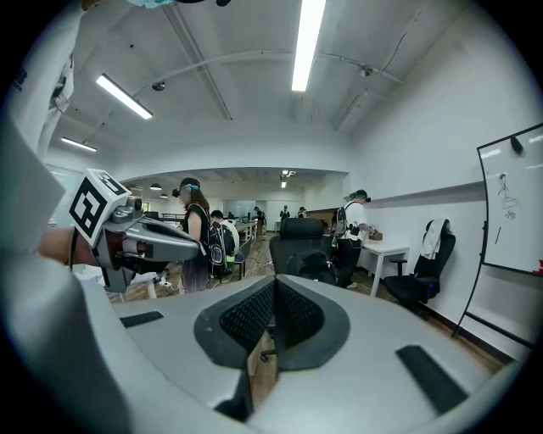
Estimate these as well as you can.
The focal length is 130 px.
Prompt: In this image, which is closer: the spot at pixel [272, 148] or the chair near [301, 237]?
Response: chair near [301, 237]

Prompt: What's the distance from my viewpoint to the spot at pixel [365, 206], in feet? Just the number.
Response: 8

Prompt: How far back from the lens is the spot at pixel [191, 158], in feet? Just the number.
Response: 9

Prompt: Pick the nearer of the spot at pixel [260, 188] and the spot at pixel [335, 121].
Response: spot at pixel [335, 121]

